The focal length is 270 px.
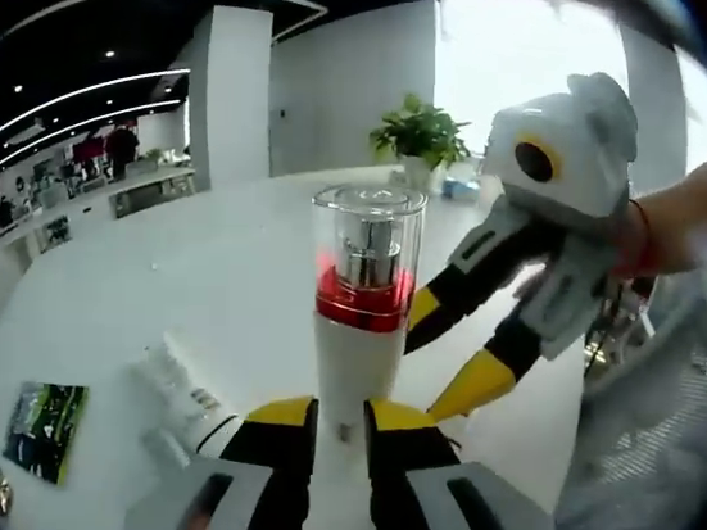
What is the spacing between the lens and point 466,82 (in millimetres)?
1760

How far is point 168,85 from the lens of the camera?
3.38 m

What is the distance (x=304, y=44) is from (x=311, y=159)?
5.081ft

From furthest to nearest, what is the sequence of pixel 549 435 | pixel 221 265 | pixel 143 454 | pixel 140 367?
pixel 221 265
pixel 140 367
pixel 549 435
pixel 143 454

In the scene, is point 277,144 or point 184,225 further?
point 277,144

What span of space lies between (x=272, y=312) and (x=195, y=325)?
0.09 metres

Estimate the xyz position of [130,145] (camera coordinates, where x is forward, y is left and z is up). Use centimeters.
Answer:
(249.7, 302.1, 168.9)

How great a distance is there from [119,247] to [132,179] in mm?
2395

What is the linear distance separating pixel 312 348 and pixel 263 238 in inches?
11.97

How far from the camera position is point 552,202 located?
4.23 inches

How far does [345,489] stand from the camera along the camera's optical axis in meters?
0.13

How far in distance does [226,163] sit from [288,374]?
264.5cm

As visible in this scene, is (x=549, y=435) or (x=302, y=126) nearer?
(x=549, y=435)

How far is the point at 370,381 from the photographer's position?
0.11 metres

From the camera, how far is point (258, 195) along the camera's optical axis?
0.81 meters

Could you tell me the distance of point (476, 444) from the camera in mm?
156

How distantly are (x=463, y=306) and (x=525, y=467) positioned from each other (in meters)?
0.14

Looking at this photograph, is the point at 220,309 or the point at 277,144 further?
the point at 277,144

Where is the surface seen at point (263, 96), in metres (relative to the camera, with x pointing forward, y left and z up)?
(2.302, 0.903, 1.748)

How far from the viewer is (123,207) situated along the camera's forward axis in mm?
2077

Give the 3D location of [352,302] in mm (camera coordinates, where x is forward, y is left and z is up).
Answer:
(102, 0, -14)

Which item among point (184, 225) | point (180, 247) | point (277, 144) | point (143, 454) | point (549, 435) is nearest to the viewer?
point (143, 454)

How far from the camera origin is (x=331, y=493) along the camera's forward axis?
127 millimetres
